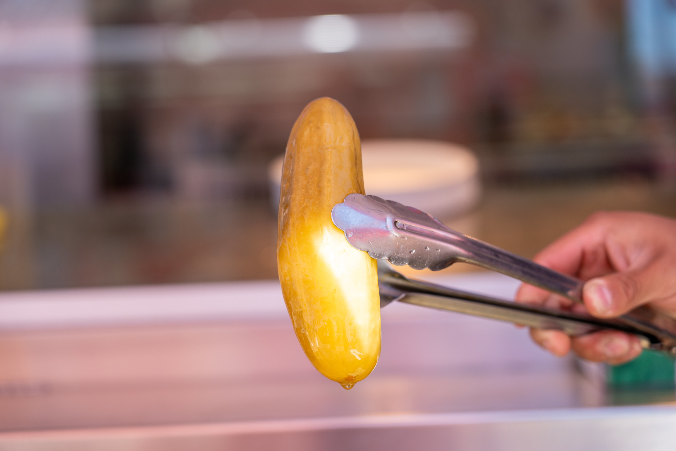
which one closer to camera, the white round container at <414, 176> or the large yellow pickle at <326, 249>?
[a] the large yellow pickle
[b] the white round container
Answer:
a
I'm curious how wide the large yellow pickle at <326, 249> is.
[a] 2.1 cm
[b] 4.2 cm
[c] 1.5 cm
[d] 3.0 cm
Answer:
b
